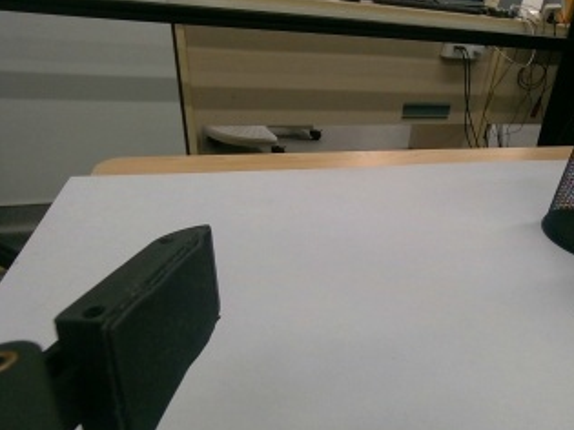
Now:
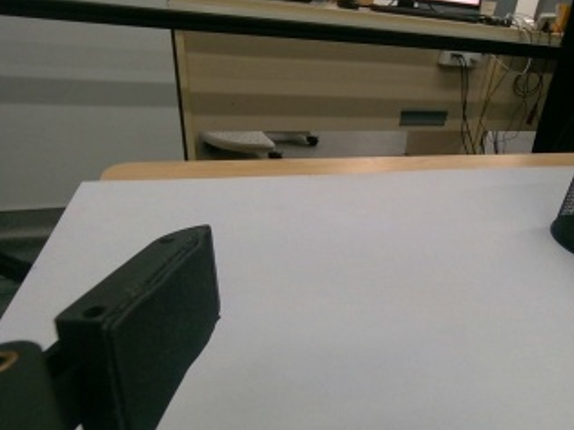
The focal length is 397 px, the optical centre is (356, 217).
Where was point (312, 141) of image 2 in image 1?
[315, 135]
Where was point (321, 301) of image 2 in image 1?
[302, 296]
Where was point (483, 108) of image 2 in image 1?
[487, 101]
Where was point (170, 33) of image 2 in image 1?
[170, 28]
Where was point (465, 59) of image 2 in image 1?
[468, 51]
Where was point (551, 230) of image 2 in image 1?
[542, 225]
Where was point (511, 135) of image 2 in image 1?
[515, 128]
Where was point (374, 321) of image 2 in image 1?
[354, 317]
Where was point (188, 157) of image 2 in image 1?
[190, 152]
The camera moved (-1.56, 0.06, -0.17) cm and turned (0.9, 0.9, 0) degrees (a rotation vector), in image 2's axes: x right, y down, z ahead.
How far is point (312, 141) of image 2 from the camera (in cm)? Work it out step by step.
Match in image 1: (315, 135)
Lens distortion: small
Corrected for the turn = (315, 135) rotated by (-0.9, -0.9, 0) degrees = (309, 141)
Disparity in x = 309 - 312 = -3 px, too small to triangulate
Depth ~ 218.1 cm
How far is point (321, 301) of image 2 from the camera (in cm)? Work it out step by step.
Match in image 1: (302, 296)
Lens distortion: small
Corrected for the turn = (302, 296) rotated by (-0.9, -0.9, 0) degrees = (295, 303)
Disparity in x = 295 - 321 = -26 px
Pixels from centre = 295 - 356 = -61 px
Depth = (focal length * move right - pixels from centre * move ahead) / disparity = (397 * (-1.56) - (-61) * (-0.17)) / (-26) = (-619.32 - 10.37) / (-26) = -629.69 / (-26) = 24.2 cm
